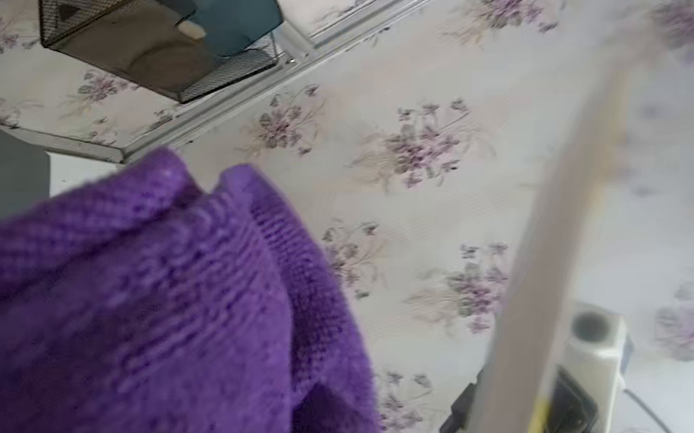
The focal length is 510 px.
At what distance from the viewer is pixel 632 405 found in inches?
31.22

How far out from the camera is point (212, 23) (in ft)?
1.727

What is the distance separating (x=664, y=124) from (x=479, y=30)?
0.832 ft

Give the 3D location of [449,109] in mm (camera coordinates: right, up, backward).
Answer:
(145, 158, -847)

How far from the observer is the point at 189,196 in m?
0.079

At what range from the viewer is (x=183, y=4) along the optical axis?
469 millimetres

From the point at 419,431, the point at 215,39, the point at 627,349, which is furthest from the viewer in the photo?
the point at 419,431

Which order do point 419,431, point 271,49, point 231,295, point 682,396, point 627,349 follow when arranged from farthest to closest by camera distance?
1. point 419,431
2. point 682,396
3. point 271,49
4. point 627,349
5. point 231,295

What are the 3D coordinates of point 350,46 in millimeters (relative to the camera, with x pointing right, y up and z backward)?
(1, 269, -874)

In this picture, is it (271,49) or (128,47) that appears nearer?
(128,47)

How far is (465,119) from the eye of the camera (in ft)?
2.760

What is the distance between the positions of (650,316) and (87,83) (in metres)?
0.803

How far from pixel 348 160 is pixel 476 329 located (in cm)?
29.6

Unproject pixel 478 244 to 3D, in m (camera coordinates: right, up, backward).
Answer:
(0.176, -0.033, -0.836)

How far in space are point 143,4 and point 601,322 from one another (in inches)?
17.22

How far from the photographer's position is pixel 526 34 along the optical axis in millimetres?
823

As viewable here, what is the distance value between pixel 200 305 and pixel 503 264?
2.601ft

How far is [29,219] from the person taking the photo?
0.213ft

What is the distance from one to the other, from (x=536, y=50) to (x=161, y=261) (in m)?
0.838

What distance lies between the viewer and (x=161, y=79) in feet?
1.900

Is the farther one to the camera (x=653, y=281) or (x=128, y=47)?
(x=653, y=281)

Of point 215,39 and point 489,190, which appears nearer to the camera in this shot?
point 215,39

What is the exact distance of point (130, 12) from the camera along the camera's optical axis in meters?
0.427
